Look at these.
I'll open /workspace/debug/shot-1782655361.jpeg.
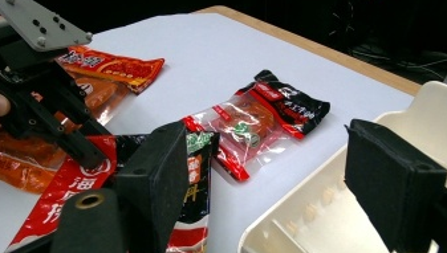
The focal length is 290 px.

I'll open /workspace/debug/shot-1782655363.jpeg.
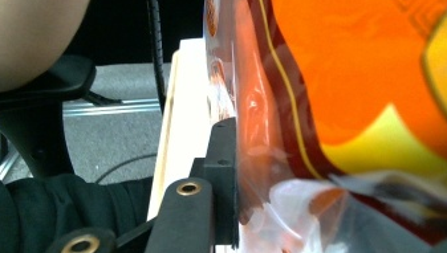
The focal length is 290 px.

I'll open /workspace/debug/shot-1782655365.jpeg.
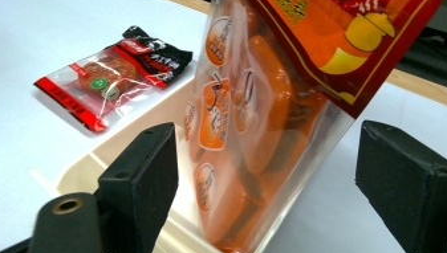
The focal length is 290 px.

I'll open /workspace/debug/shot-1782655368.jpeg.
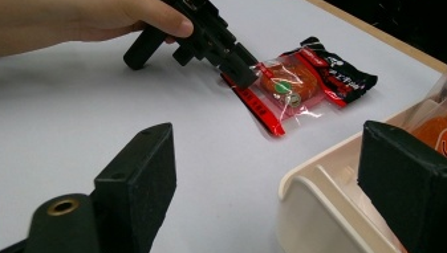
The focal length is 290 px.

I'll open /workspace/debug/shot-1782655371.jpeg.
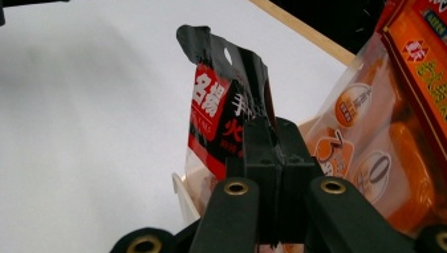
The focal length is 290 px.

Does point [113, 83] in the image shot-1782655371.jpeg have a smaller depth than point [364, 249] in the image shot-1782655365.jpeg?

no

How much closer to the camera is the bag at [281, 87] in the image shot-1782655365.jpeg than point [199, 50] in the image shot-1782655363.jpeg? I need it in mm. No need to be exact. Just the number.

316

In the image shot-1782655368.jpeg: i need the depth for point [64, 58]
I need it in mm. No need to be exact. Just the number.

360

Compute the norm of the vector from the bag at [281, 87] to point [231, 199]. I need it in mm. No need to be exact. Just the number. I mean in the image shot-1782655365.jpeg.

80

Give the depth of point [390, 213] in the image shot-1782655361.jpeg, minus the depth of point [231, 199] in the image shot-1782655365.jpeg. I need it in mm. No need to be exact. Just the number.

-98

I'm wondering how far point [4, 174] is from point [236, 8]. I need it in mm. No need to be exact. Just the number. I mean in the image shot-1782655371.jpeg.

482

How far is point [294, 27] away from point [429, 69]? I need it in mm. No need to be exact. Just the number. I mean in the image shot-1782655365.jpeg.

1831

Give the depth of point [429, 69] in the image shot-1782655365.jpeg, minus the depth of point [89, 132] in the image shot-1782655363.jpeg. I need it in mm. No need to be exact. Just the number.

233

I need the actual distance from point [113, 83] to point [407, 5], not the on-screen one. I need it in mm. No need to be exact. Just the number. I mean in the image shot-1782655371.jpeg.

346

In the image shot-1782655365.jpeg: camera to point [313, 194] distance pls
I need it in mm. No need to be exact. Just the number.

254

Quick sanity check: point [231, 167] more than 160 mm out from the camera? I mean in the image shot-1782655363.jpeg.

no

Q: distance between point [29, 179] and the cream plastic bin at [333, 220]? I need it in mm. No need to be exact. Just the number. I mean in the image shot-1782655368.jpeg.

232

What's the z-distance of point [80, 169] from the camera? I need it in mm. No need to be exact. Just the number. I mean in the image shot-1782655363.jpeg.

1164

